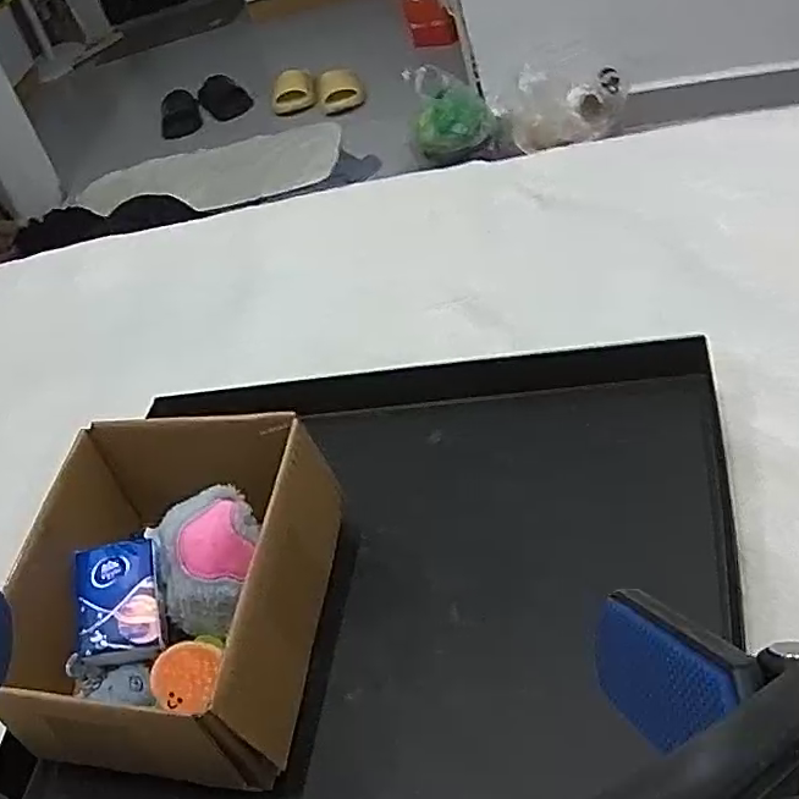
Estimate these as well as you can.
Input: Please tell me the depth of the blue tissue pack at <116, 595> as seen from the camera.
Output: 47.0 cm
Input: I need the width of the box at <124, 474>.
Output: 16.2 cm
Input: Give me the direct distance from the shallow black tray at <510, 491> to the blue tissue pack at <116, 595>.
Output: 22.4 cm
